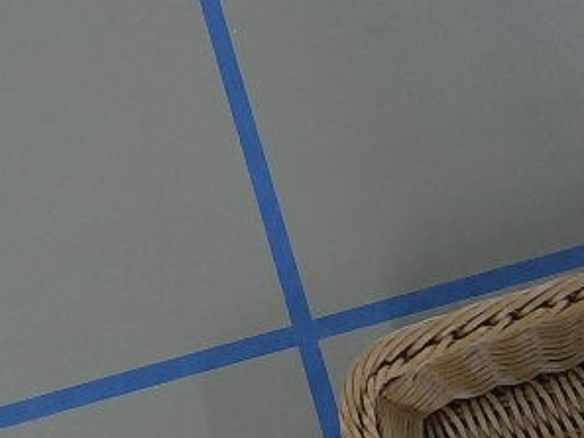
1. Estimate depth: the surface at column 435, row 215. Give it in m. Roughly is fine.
about 0.45 m
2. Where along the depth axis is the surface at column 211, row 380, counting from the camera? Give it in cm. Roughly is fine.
about 43 cm
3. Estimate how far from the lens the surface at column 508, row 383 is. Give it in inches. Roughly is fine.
about 16 in
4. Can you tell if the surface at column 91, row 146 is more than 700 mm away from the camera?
no
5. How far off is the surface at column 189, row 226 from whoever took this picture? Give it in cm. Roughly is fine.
about 45 cm
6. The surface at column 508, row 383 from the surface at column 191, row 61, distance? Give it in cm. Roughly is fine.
about 22 cm
